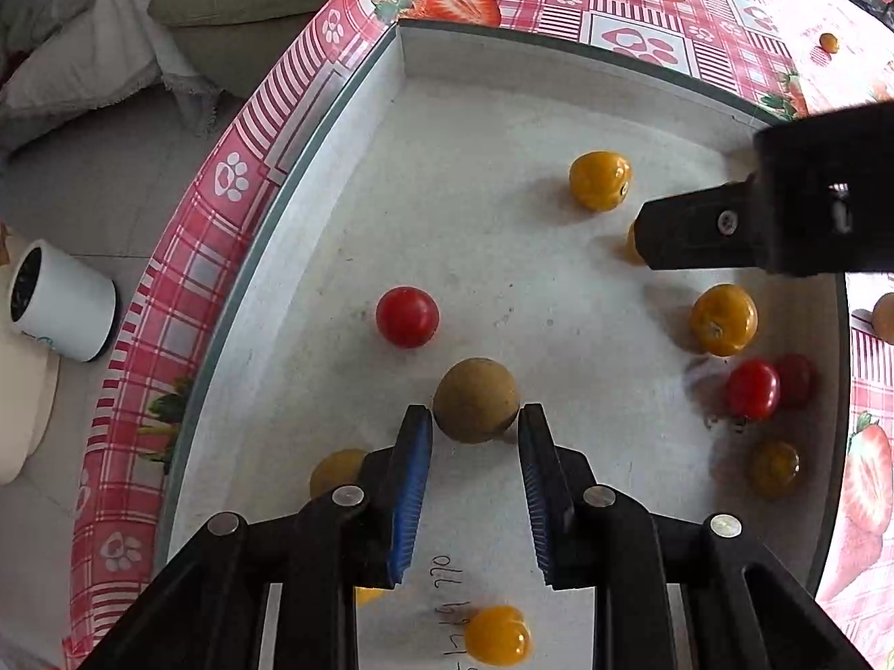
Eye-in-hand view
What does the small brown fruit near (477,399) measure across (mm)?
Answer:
Somewhere near 25 mm.
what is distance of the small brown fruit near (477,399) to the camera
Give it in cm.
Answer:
Somewhere near 11.4 cm.
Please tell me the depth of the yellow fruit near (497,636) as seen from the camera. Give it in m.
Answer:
0.095 m or so.
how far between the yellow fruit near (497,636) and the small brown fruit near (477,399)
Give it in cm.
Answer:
Around 7.3 cm.
